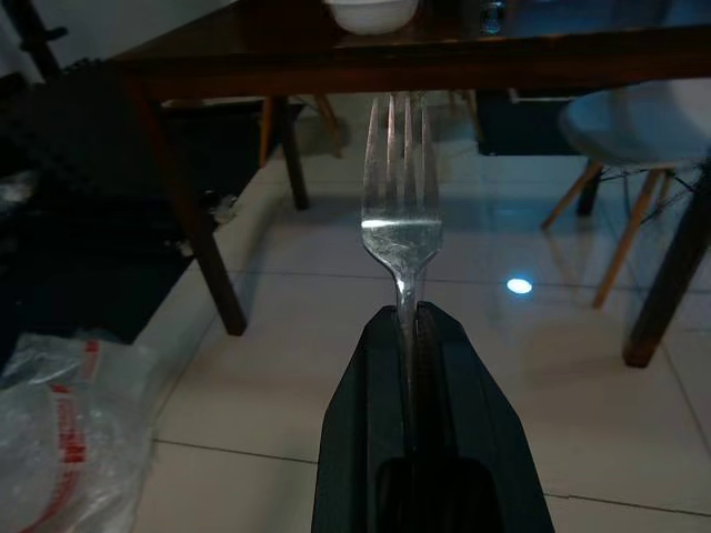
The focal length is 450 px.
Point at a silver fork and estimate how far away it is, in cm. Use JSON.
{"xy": [401, 222], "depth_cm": 12.1}
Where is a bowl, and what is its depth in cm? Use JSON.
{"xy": [363, 17], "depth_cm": 64.6}
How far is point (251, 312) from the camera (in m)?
1.20
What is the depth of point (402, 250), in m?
0.12
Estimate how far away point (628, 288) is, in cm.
112.5
